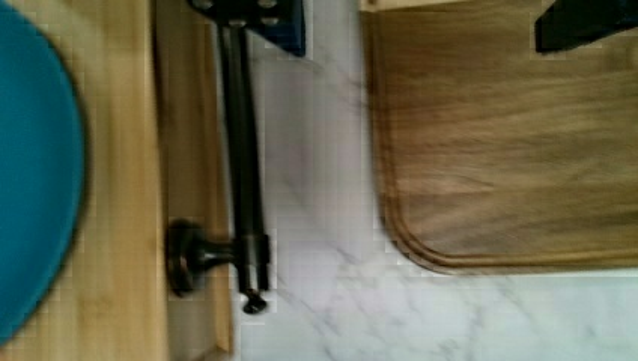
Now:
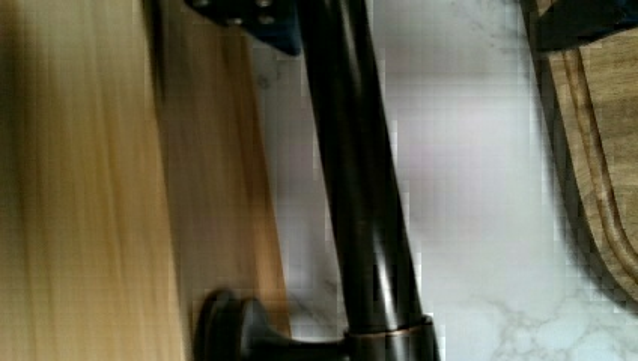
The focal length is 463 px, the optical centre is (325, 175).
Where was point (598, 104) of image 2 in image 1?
[398, 145]
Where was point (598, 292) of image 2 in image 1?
[392, 248]
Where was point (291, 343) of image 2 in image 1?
[208, 242]
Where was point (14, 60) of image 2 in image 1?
[108, 124]
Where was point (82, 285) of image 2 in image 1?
[127, 201]
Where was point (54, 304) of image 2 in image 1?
[117, 207]
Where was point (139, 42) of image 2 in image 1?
[152, 120]
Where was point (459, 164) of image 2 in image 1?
[328, 173]
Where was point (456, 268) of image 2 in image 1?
[320, 230]
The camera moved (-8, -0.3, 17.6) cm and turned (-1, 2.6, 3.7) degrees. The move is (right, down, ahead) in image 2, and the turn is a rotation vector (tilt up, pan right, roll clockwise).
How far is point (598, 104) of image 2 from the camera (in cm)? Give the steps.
Same point in image 1: (398, 145)
Lens distortion: small
Without the rotation = (398, 145) rotated by (1, -2.6, -3.7) degrees = (374, 133)
Shift in x = 374 - 598 = -224 px
Pixels from centre = 374 - 325 = 49 px
Depth = (focal length * move right - pixels from centre * move ahead) / shift = (463 * (-8) - 49 * 17.6) / (-224) = (-3704 - 862.4) / (-224) = -4566.4 / (-224) = 20.4 cm
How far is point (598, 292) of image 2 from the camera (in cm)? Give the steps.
Same point in image 1: (392, 248)
Lens distortion: small
Without the rotation = (392, 248) rotated by (1, -2.6, -3.7) degrees = (375, 236)
Shift in x = 375 - 598 = -223 px
Pixels from centre = 375 - 325 = 50 px
Depth = (focal length * move right - pixels from centre * move ahead) / shift = (463 * (-8) - 50 * 17.6) / (-223) = (-3704 - 880) / (-223) = -4584 / (-223) = 20.6 cm
